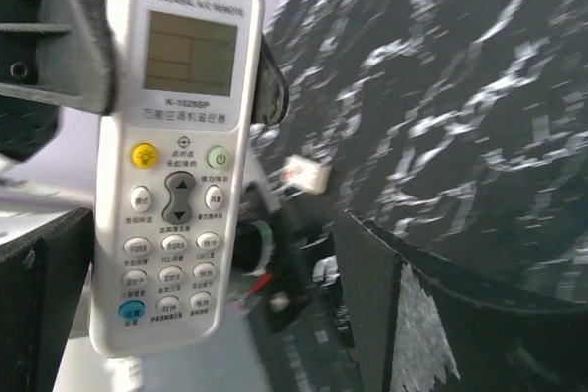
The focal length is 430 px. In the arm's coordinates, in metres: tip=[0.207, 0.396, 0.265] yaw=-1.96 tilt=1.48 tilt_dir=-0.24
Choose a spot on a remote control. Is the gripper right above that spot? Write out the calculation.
Remote control: pixel (183, 3)
Going straight down, the gripper lands at: (212, 218)
Error right in the image: about 0.043 m (measured in the arm's xy plane; from this camera angle, the point appears left of the landing spot)
Error up in the image: about 0.043 m
Image right, in the arm's axes = (cos(yaw), sin(yaw)) = (cos(-1.96), sin(-1.96)) = (-0.379, -0.925)
Image up, in the arm's axes = (-sin(yaw), cos(yaw)) = (0.925, -0.379)
Move = error right * image right + error up * image up = 0.043 * (-0.379, -0.925) + 0.043 * (0.925, -0.379) = (0.023, -0.056) m
Target = tip + move = (0.207, 0.396) + (0.023, -0.056) = (0.230, 0.340) m
Distance to move = sqrt(0.023^2 + (-0.056)^2) = 0.061 m
Lined up (within 0.02 m)? 0.061 >= 0.02, so no
